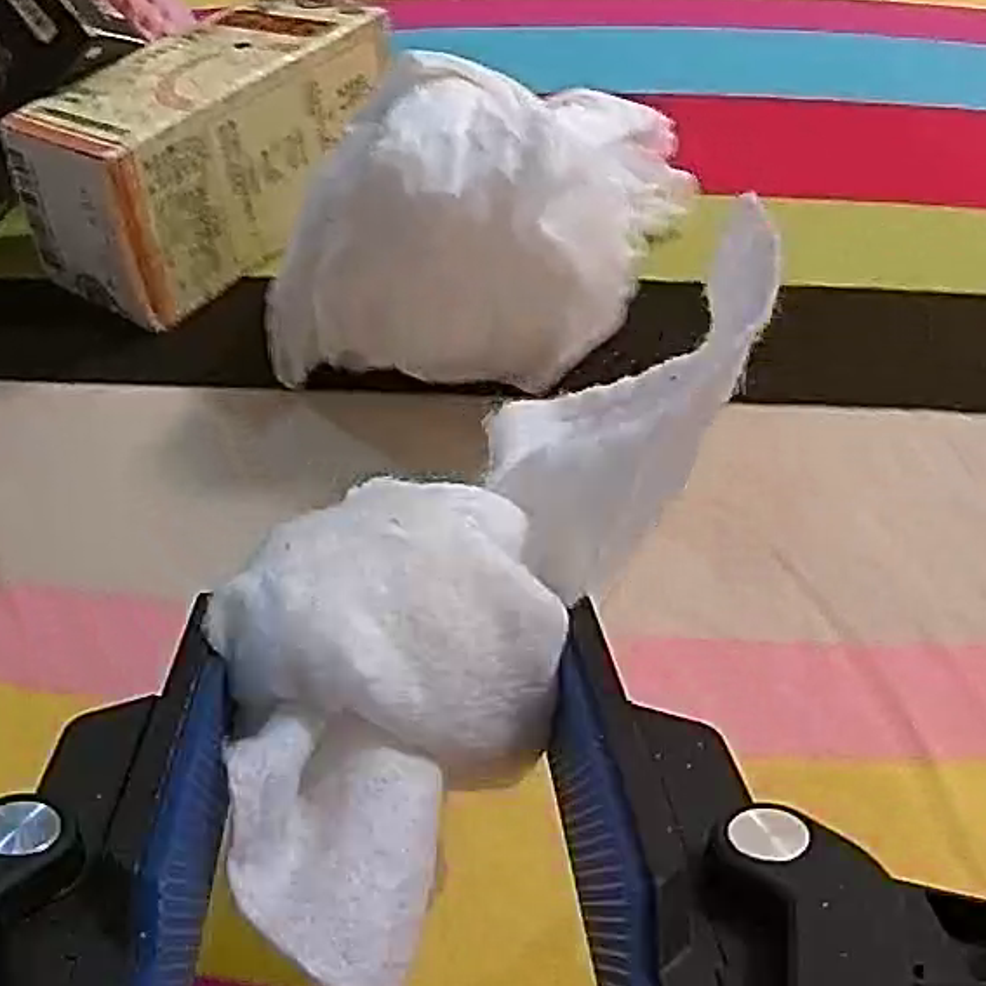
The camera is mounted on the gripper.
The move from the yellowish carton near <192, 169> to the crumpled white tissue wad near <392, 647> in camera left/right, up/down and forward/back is 4.8cm to the right, 7.4cm down and 14.8cm back.
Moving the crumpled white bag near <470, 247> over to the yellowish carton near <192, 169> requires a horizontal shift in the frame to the left.
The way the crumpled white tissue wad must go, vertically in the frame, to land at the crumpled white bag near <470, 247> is up.
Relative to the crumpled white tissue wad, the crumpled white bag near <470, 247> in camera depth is farther.
